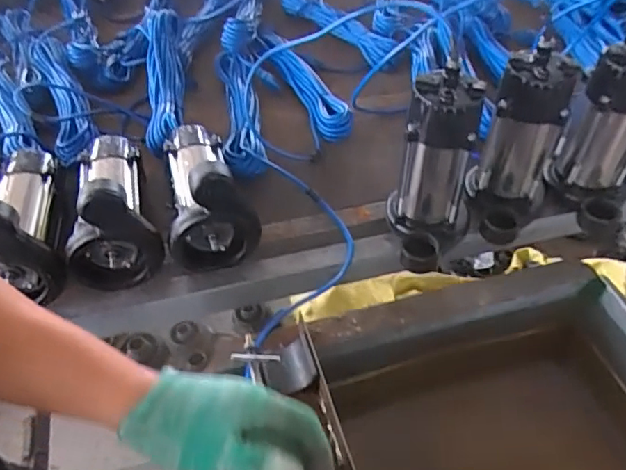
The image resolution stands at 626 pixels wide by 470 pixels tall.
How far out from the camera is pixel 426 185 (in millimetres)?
736

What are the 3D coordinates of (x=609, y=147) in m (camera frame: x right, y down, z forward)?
(0.416, -0.122, 0.768)

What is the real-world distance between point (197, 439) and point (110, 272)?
1.374ft

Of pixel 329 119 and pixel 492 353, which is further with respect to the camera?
pixel 329 119

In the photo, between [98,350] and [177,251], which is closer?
[98,350]

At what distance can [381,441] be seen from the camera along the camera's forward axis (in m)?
0.778

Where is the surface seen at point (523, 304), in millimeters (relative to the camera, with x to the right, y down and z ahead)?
(285, 95, 741)

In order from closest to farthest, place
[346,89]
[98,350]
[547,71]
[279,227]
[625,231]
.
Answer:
[98,350] < [547,71] < [279,227] < [346,89] < [625,231]

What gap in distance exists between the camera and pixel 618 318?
737mm

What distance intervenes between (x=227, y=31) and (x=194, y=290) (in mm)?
571

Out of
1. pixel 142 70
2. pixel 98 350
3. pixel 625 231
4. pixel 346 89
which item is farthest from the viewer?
pixel 625 231

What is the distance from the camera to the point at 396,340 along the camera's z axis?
2.364ft

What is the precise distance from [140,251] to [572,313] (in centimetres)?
59.2

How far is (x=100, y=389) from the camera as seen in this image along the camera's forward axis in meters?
0.374

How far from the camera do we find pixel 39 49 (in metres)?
1.055

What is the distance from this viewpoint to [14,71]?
3.336 ft

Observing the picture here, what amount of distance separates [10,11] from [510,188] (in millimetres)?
1084

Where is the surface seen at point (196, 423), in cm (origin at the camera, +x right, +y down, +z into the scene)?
(-7.9, 12.7, 37.0)

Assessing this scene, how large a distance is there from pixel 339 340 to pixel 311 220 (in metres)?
0.197

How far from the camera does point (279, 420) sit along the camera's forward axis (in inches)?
15.38

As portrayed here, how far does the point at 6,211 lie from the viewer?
0.629 metres

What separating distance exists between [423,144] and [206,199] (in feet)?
0.918

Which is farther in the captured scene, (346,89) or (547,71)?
(346,89)
